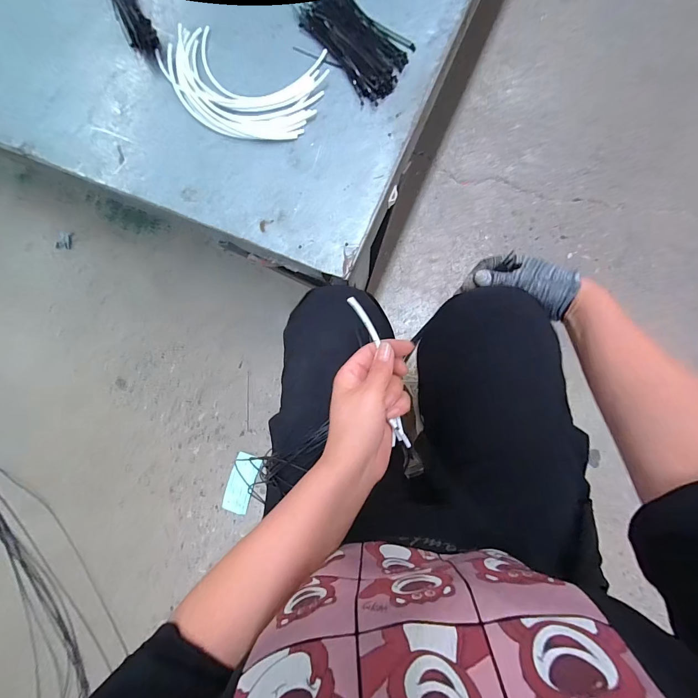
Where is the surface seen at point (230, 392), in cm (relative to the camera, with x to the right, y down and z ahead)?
(-29.6, 11.0, 84.3)

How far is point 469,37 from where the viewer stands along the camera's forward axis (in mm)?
764

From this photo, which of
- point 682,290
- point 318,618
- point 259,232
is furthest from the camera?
point 682,290

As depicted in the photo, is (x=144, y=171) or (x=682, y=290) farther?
(x=682, y=290)

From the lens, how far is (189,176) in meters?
0.432

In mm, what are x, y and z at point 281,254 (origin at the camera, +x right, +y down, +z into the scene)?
(-84, -117, 416)

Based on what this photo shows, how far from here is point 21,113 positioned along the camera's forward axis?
460 mm

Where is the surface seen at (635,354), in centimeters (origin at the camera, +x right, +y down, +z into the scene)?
(27.0, 0.5, 31.7)

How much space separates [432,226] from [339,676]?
837 millimetres

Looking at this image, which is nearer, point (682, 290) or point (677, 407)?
point (677, 407)

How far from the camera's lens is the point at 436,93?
1.438 feet

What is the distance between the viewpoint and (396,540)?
1.024 ft

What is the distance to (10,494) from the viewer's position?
84.0 cm

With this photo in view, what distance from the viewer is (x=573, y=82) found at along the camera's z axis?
79.7cm

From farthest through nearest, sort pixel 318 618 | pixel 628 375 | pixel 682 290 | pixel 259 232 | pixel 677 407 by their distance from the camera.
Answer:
1. pixel 682 290
2. pixel 259 232
3. pixel 628 375
4. pixel 677 407
5. pixel 318 618

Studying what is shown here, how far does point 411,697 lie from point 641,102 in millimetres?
1142

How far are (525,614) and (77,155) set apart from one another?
65.6 centimetres

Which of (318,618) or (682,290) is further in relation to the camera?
(682,290)

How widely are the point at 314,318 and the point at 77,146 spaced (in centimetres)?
39.2

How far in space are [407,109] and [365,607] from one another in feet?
1.645

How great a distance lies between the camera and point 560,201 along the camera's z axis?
79.6 cm

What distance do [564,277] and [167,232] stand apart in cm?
90.4

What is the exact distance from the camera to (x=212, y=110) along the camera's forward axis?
42.8cm
